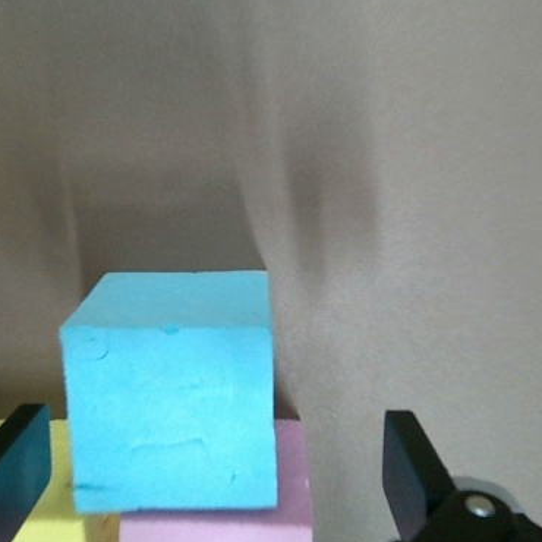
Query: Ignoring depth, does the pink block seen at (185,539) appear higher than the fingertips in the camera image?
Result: no
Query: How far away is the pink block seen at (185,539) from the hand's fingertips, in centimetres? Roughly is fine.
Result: 3 cm
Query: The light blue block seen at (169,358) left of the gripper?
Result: yes
